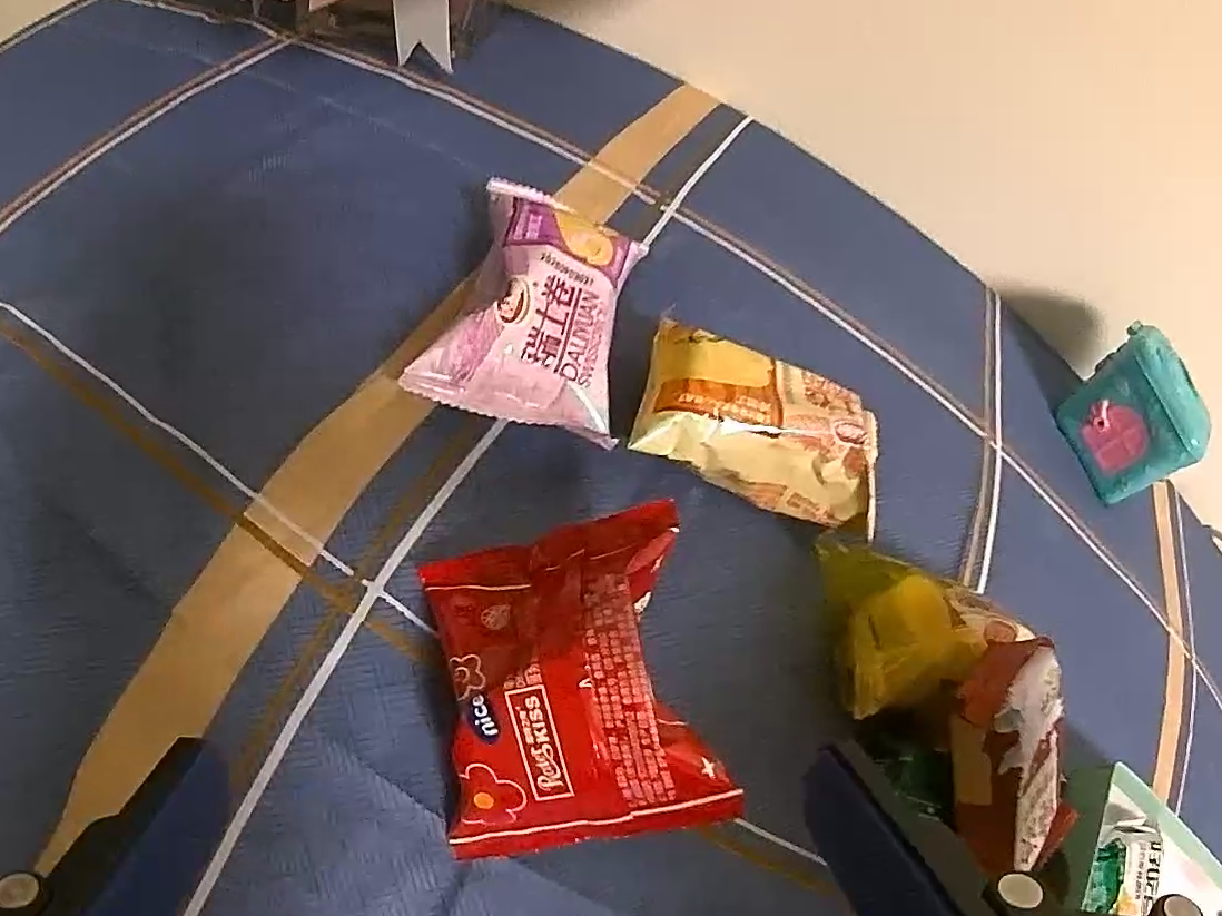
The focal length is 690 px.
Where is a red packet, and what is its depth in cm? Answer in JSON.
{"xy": [568, 747], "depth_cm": 14.9}
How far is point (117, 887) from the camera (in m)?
0.07
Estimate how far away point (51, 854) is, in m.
0.14
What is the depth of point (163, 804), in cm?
8.2
